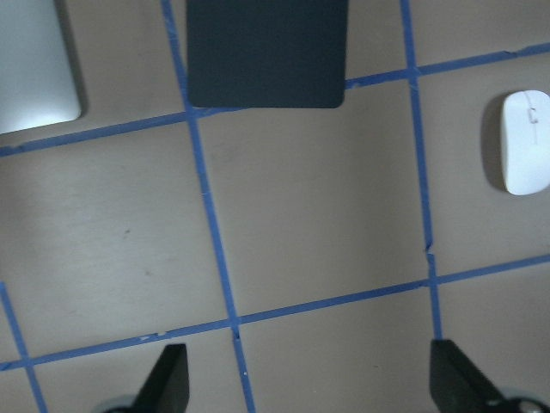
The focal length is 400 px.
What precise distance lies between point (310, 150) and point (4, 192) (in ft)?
1.092

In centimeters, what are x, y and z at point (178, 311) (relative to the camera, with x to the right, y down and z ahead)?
(-11.4, 12.1, 46.2)

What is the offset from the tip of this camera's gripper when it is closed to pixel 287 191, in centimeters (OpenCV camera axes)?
(0.0, -7.4, 28.1)

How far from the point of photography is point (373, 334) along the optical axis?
0.479m

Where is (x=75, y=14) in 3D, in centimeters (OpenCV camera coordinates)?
(-20.1, -19.2, 39.7)

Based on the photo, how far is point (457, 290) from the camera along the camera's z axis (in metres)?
0.474

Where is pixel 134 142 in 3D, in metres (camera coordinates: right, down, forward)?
(-0.151, -0.068, 0.424)

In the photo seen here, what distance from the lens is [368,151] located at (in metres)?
0.437

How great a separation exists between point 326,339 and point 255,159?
22.9 centimetres

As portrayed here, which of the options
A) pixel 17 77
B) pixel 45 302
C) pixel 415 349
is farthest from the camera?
pixel 415 349

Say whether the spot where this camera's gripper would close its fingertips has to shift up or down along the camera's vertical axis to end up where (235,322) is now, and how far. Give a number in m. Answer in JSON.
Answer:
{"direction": "down", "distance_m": 0.078}

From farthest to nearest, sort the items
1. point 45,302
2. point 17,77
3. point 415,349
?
point 415,349
point 45,302
point 17,77

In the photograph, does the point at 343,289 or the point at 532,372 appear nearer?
the point at 343,289

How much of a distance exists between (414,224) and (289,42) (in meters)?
0.241

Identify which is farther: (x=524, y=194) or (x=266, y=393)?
(x=266, y=393)

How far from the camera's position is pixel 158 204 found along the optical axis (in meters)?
0.438

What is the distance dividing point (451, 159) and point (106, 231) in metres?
0.389

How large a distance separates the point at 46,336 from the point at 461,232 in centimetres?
49.3

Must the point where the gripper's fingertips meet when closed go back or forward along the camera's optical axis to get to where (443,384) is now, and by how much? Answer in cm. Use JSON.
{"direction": "back", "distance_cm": 2.7}

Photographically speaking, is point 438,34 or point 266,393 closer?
point 438,34

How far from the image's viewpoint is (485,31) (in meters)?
0.419

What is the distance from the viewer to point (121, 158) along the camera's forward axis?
42.7 cm

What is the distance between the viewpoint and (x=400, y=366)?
1.604 feet

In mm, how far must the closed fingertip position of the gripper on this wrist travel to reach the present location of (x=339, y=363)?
356

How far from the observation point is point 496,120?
437 mm

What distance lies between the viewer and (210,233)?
447mm

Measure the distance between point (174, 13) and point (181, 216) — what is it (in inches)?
8.23
